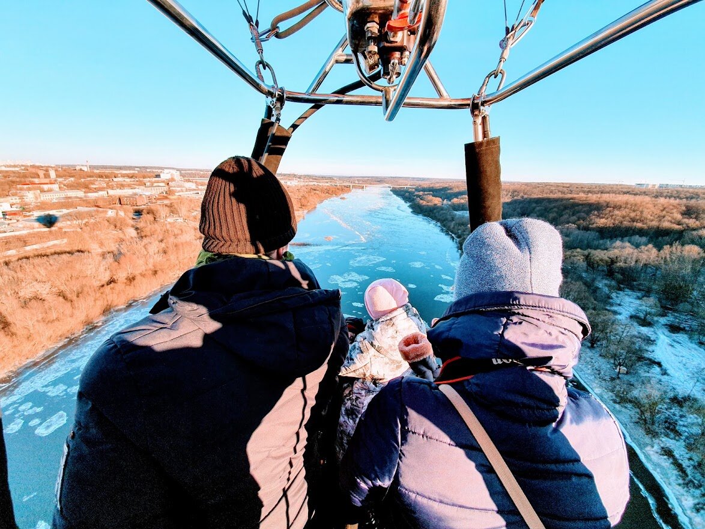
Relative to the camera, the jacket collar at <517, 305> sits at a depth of 60.2 centimeters.
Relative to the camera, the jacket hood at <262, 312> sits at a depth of 66.1 centimeters.
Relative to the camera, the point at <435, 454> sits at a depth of 62.1 centimeters.
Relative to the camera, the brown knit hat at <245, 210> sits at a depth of 81.2 centimeters.
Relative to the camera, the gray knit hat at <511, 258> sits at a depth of 64.8 centimeters.
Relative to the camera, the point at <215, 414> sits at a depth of 61.7 centimeters.
